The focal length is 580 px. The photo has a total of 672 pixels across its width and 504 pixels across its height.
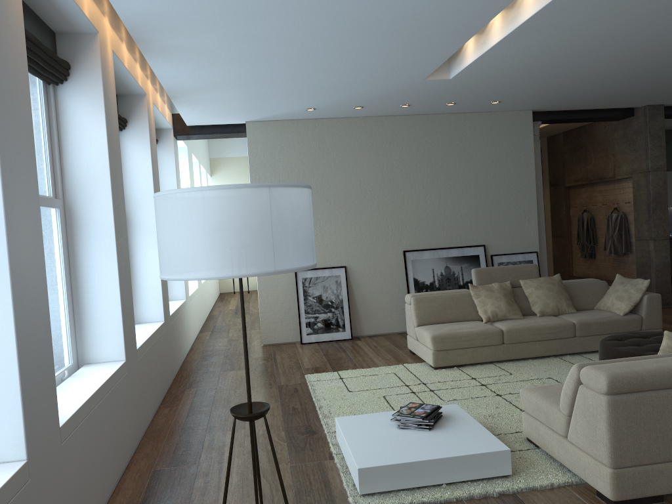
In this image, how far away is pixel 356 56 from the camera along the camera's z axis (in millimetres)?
5051

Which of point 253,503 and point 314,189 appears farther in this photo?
point 314,189

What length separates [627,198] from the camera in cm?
924

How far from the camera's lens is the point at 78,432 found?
3.01 metres

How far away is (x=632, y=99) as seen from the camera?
7959 millimetres

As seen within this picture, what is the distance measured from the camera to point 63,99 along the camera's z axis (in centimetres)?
406

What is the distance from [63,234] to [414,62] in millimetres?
3366

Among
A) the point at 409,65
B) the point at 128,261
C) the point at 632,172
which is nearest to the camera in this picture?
the point at 128,261

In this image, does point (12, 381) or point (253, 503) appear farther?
point (253, 503)

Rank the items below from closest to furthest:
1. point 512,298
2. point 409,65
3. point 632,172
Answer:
point 409,65
point 512,298
point 632,172

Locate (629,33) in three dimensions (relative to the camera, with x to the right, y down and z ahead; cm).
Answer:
(248, -185, 493)

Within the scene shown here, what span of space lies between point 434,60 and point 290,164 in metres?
2.94

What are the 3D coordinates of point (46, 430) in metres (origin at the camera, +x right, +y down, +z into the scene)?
(-1.28, 0.79, 2.58)

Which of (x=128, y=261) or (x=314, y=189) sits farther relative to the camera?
(x=314, y=189)

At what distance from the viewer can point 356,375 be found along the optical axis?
587cm

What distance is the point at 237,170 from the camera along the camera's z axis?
49.3 ft

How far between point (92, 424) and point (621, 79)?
6450 millimetres

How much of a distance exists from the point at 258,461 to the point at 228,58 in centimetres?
338

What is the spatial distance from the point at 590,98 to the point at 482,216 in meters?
2.08

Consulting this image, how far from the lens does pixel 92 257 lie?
4.12m

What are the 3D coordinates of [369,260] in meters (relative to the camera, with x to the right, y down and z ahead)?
(0.45, 0.12, 7.99)

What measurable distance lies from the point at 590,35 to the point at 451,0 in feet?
5.58

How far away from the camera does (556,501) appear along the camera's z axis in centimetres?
310
